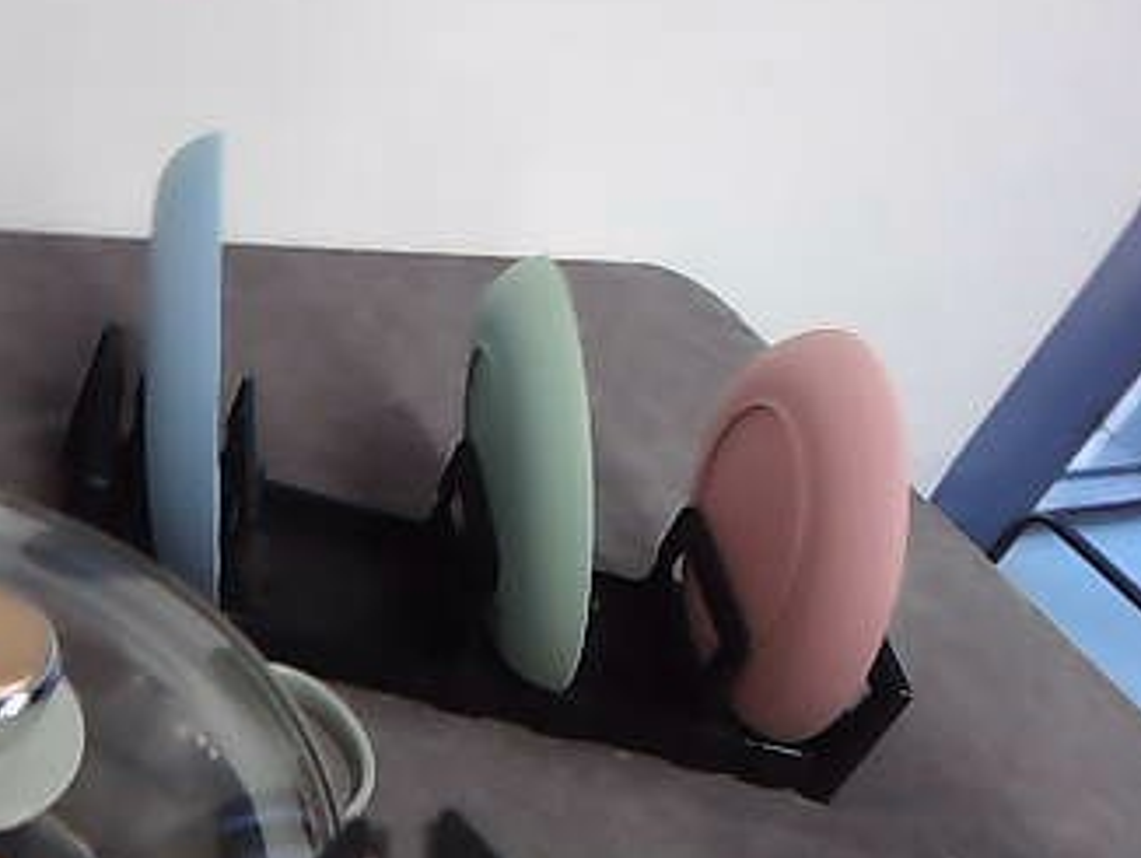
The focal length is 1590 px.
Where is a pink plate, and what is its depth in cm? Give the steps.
Location: (806, 471)
Endpoints: (789, 340), (821, 731)
Size in pixels = sqrt((821 - 789)^2 + (731 - 340)^2) = 392 px
Physical size ≈ 18.7 cm
Distance = focal length * physical size / size in pixels = 1590 * 18.7 / 392 = 75.8 cm
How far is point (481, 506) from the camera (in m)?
0.774
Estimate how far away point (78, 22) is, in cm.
85.8
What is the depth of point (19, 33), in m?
0.841
